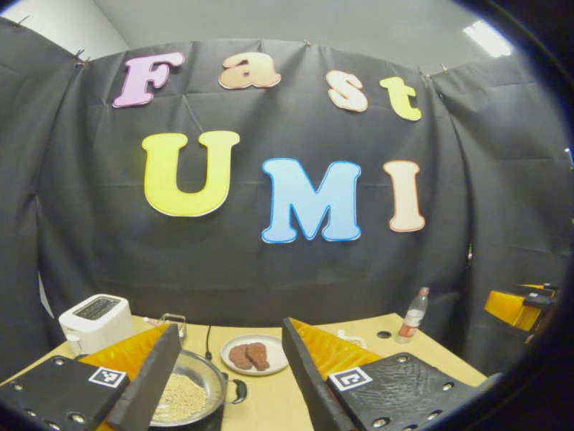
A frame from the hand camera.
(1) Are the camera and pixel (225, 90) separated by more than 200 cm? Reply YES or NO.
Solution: NO.
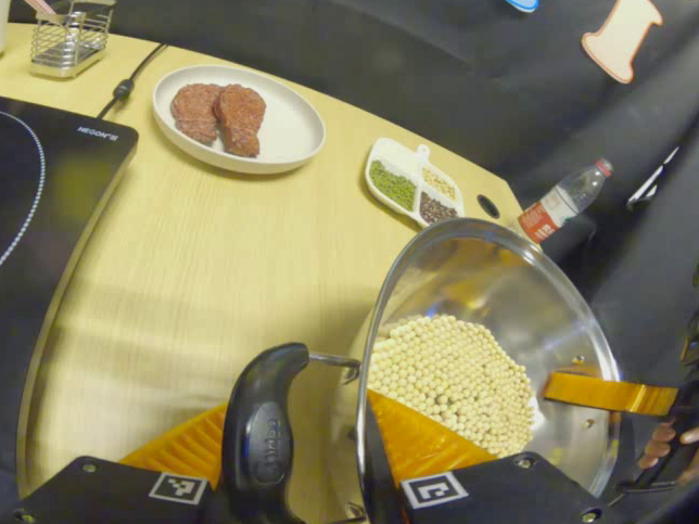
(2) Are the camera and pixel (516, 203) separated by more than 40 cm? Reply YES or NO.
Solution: YES.
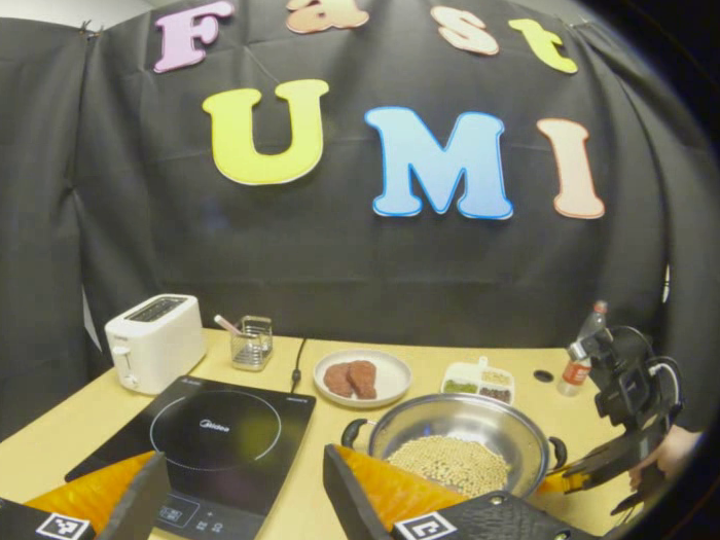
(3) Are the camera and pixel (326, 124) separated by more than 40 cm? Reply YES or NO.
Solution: YES.
